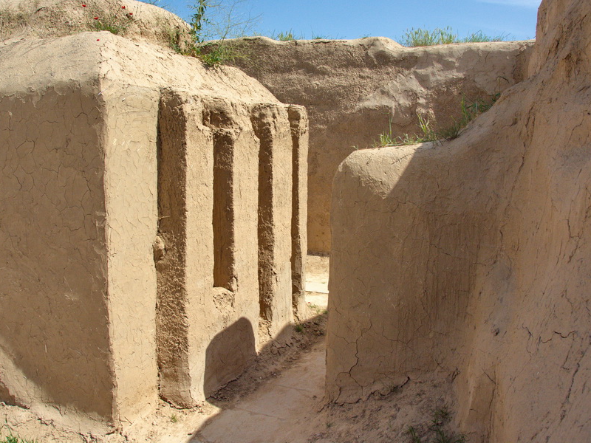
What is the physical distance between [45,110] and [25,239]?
88cm

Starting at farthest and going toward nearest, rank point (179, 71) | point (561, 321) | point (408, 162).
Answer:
point (179, 71), point (408, 162), point (561, 321)

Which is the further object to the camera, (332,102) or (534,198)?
(332,102)

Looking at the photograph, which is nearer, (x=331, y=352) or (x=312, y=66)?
(x=331, y=352)

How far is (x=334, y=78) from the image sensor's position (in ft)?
27.0

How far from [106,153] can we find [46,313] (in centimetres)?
119

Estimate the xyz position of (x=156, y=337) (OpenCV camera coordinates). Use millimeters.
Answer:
(-995, 830, 3906)

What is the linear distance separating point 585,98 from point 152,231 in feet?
8.97

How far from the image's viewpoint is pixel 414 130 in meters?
7.98

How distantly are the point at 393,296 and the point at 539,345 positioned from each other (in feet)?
3.63

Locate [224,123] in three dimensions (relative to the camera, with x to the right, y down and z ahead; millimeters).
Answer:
(-560, -768, 4275)

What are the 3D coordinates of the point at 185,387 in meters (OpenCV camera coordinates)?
(-0.79, 1.21, 3.94)

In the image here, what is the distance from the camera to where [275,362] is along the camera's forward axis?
4846mm

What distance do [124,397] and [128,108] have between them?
1899 mm

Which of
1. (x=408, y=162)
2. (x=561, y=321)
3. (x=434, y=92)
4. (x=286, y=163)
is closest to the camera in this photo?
(x=561, y=321)

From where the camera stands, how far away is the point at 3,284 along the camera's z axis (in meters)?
3.81

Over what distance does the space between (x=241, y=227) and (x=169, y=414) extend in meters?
1.53

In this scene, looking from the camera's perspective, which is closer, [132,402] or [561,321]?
[561,321]

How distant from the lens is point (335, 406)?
11.7 feet

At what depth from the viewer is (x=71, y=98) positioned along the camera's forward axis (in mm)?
3411

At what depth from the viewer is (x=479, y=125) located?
3220mm

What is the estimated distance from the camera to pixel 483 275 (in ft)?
9.81

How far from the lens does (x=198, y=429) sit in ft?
12.4
